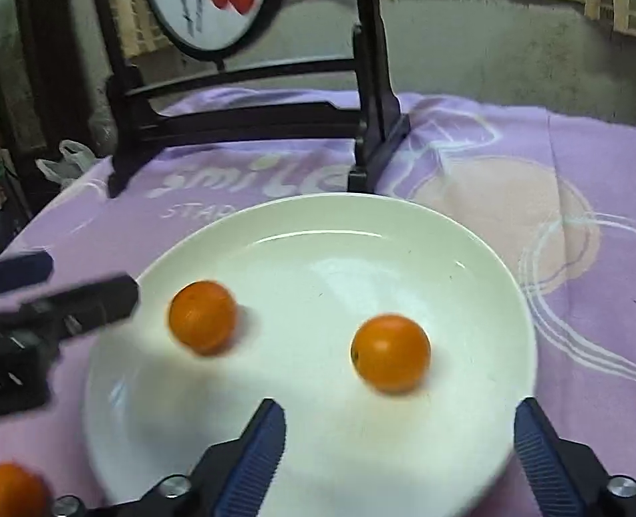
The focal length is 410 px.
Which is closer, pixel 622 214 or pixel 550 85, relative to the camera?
pixel 622 214

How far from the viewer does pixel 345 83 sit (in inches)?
38.15

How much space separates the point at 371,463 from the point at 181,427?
109 millimetres

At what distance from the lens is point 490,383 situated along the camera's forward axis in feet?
0.601

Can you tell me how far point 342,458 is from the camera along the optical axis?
0.179 metres

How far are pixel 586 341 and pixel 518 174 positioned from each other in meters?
0.174

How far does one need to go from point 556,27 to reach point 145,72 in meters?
1.242

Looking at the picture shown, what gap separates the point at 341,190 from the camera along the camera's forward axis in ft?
1.194

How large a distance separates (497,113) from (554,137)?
8.6 cm

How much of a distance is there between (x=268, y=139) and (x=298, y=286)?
22.5 cm

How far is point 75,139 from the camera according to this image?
1384 mm

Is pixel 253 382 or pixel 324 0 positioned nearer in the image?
pixel 253 382

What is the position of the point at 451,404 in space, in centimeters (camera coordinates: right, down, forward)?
(6.4, 7.2, 18.6)

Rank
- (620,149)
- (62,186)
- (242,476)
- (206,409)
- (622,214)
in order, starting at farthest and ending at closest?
(62,186)
(620,149)
(622,214)
(206,409)
(242,476)

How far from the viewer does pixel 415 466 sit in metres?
0.166

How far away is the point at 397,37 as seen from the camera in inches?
34.92

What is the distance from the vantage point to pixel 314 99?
54.3cm

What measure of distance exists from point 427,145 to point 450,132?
0.037m

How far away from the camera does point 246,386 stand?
22.5cm

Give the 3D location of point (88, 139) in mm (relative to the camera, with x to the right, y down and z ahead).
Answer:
(-943, -489, 1431)

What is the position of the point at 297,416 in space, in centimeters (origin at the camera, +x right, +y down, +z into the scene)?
(-1.3, 8.1, 20.3)

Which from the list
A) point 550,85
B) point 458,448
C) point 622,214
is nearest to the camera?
point 458,448

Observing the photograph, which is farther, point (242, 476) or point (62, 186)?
point (62, 186)
